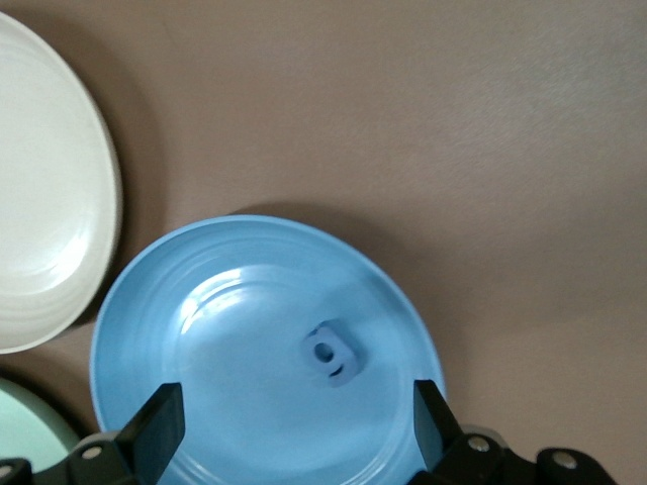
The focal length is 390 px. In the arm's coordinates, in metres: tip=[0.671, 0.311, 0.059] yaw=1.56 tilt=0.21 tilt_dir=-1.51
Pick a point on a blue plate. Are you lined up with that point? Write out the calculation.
Blue plate: pixel (293, 344)
Going straight down, the gripper lands at: (324, 340)
Gap right in the image ≈ -0.019 m
Gap up in the image ≈ -0.005 m
Image right, in the arm's axes = (cos(yaw), sin(yaw)) = (cos(1.56), sin(1.56)) = (0.011, 1.000)
Image up, in the arm's axes = (-sin(yaw), cos(yaw)) = (-1.000, 0.011)
Move = gap right × image right + gap up × image up = -0.019 × (0.011, 1.000) + (-0.005) × (-1.000, 0.011) = (0.005, -0.019) m
New position = tip + move = (0.671, 0.311) + (0.005, -0.019) = (0.676, 0.292) m
Length of the move = √(0.005² + (-0.019)²) = 0.01965 m
Lined up (within 0.02 m)? 0.01965 < 0.02, so yes
